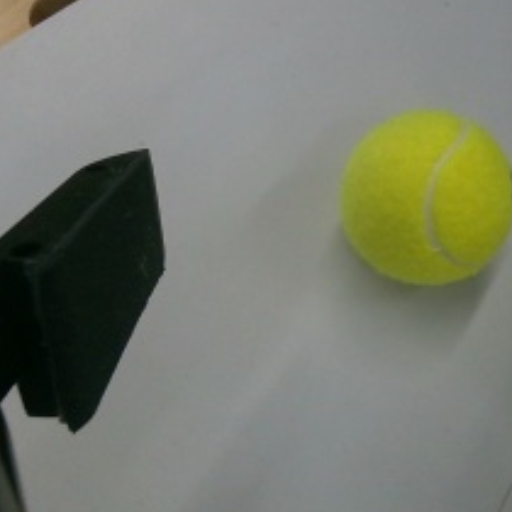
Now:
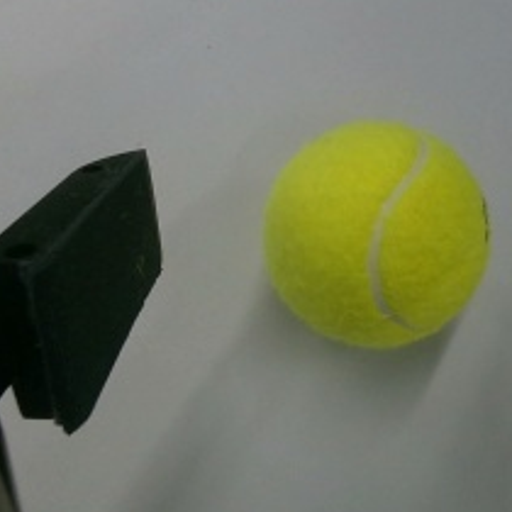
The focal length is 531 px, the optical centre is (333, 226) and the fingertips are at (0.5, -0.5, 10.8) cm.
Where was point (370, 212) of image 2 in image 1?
[425, 170]
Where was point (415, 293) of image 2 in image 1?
[459, 231]
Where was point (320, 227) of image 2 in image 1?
[388, 181]
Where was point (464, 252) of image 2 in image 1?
[496, 202]
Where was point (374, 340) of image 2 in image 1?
[426, 272]
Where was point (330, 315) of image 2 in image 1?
[393, 249]
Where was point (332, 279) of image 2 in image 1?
[396, 220]
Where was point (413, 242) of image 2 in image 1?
[457, 192]
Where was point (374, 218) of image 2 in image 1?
[428, 173]
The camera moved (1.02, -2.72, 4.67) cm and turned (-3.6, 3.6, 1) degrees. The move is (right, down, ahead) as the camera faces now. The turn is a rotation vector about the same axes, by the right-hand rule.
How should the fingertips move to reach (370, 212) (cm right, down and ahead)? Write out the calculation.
In image 1: (425, 170)
Lens distortion: small
Corrected for the turn = (425, 170) rotated by (3.6, -3.6, -1) degrees = (390, 135)
Parallax in y = 135 - 212 = -77 px
Pixels from centre = 135 - 226 = -91 px
Depth = (focal length · move down - pixels from centre · move ahead) / parallax = (531 · (-2.72) - (-91) · 4.67) / (-77) = (-1444.32 - (-424.97)) / (-77) = -1019.35 / (-77) = 13.2 cm
Right of the camera = (x - centre x) · depth / focal length = (370 - 333) · 13.2 / 531 = 0.9 cm
Down from the camera = (y - centre y) · depth / focal length = (212 - 226) · 13.2 / 531 = -0.3 cm
Offset = (right, down, depth) - fingertips = (0.9, -0.3, 13.2) - (0.5, -0.5, 10.8) = (0.4, 0.2, 2.4) cm
Between the fingers? no
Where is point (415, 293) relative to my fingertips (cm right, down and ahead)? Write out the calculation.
In image 1: (459, 231)
Lens distortion: small
Corrected for the turn = (459, 231) rotated by (3.6, -3.6, -1) degrees = (424, 196)
Parallax in y = 196 - 293 = -97 px
Pixels from centre = 196 - 226 = -30 px
Depth = (focal length · move down - pixels from centre · move ahead) / parallax = (531 · (-2.72) - (-30) · 4.67) / (-97) = (-1444.32 - (-140.1)) / (-97) = -1304.22 / (-97) = 13.4 cm
Right of the camera = (x - centre x) · depth / focal length = (415 - 333) · 13.4 / 531 = 2.1 cm
Down from the camera = (y - centre y) · depth / focal length = (293 - 226) · 13.4 / 531 = 1.7 cm
Offset = (right, down, depth) - fingertips = (2.1, 1.7, 13.4) - (0.5, -0.5, 10.8) = (1.6, 2.2, 2.6) cm
Between the fingers? no
